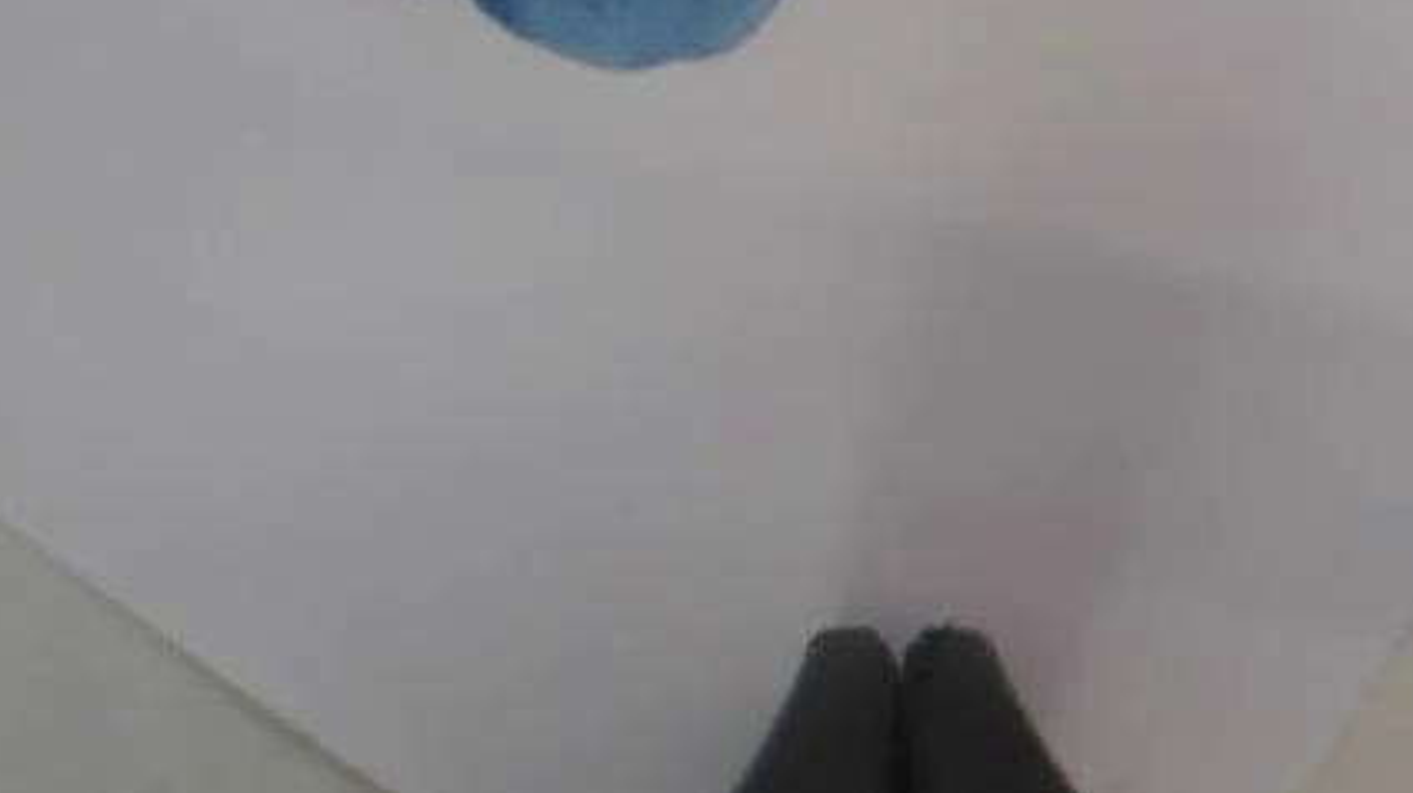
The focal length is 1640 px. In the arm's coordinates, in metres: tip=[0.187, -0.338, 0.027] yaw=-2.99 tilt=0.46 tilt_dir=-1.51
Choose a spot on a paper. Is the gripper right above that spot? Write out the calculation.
Paper: pixel (1284, 4)
Going straight down, the gripper lands at: (888, 730)
Error right in the picture ≈ 0.032 m
Error up in the picture ≈ 0.059 m
Picture right, in the arm's axes = (cos(yaw), sin(yaw)) = (cos(-2.99), sin(-2.99)) = (-0.989, -0.151)
Picture up, in the arm's axes = (-sin(yaw), cos(yaw)) = (0.151, -0.989)
Move = error right · picture right + error up · picture up = 0.032 · (-0.989, -0.151) + 0.059 · (0.151, -0.989) = (-0.023, -0.063) m
Target = tip + move = (0.187, -0.338) + (-0.023, -0.063) = (0.164, -0.401) m
Distance to move = √((-0.023)² + (-0.063)²) = 0.067 m
Lined up (within 0.02 m)? 0.067 ≥ 0.02, so no
